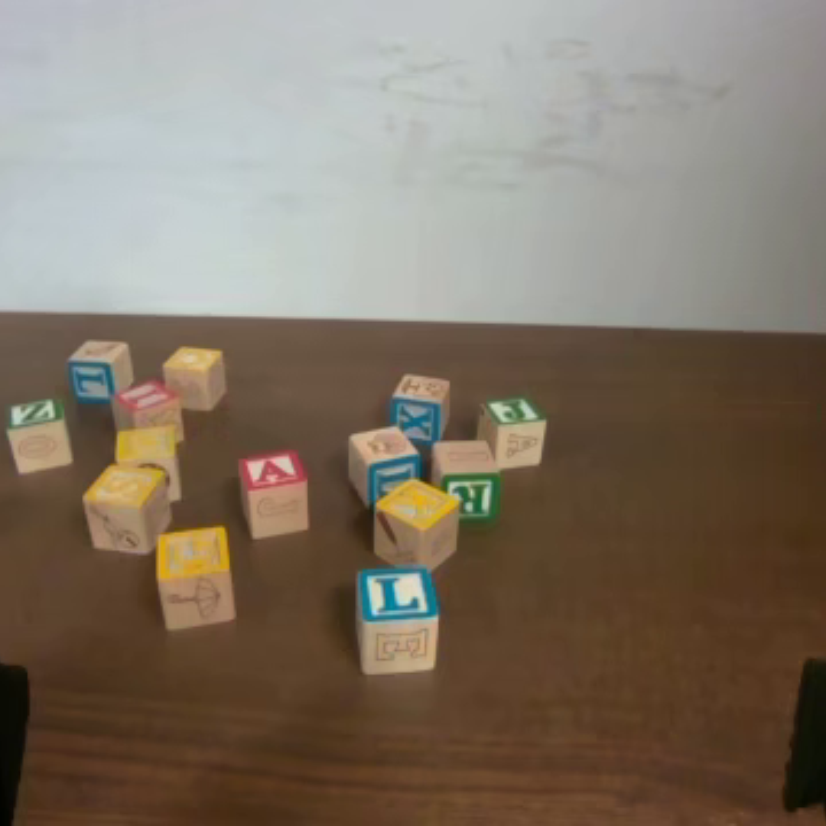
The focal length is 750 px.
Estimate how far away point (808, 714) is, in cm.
8.9
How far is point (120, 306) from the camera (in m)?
0.634
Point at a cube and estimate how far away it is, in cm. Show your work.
Location: (393, 588)
Endpoints: (396, 570), (400, 673)
Apparent size = sqrt((400 - 396)**2 + (673 - 570)**2) = 103 px
Physical size ~ 4.2 cm
Depth = focal length * physical size / apparent size = 750 * 4.2 / 103 = 30.6 cm
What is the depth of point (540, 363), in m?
0.562
